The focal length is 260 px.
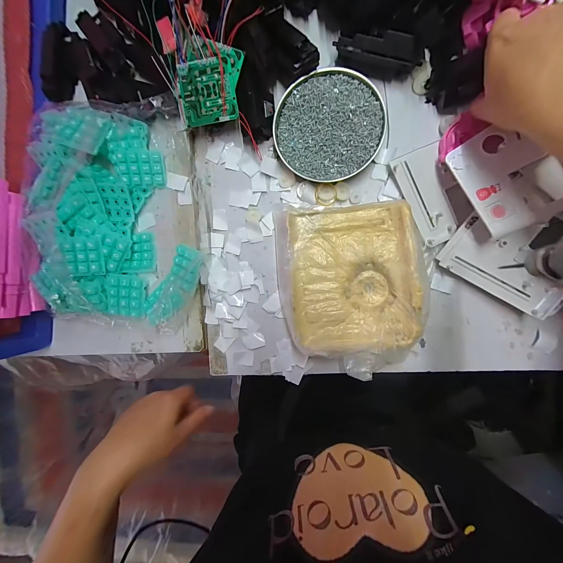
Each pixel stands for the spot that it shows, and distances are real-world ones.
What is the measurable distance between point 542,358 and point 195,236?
0.472 metres

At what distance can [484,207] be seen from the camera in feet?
0.920

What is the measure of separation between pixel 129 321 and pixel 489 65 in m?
0.492

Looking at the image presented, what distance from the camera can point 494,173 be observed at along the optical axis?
0.915 ft

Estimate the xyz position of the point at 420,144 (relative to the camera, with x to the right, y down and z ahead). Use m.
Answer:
(0.175, -0.172, 0.325)

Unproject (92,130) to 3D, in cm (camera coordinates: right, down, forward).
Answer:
(-24.2, -19.4, 33.3)

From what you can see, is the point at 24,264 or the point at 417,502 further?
the point at 24,264

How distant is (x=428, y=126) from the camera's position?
0.328 m

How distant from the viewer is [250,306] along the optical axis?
0.365m

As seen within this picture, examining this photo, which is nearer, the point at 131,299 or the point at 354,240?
the point at 354,240

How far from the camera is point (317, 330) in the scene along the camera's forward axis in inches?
12.92

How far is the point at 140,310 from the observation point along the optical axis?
0.363 metres

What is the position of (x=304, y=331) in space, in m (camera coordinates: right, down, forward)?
(0.030, 0.064, 0.330)

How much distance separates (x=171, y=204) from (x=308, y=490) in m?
0.366

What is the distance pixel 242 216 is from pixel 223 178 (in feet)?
0.203

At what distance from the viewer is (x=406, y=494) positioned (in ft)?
0.657

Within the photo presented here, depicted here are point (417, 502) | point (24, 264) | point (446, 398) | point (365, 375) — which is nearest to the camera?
point (417, 502)

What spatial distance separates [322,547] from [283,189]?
14.08 inches

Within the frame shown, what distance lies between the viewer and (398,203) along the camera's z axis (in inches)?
12.14

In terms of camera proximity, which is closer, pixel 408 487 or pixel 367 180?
pixel 408 487

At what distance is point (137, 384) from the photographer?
1.065 meters

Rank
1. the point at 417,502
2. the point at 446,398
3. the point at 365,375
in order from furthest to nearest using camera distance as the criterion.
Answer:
the point at 446,398
the point at 365,375
the point at 417,502

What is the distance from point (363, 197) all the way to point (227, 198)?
186mm
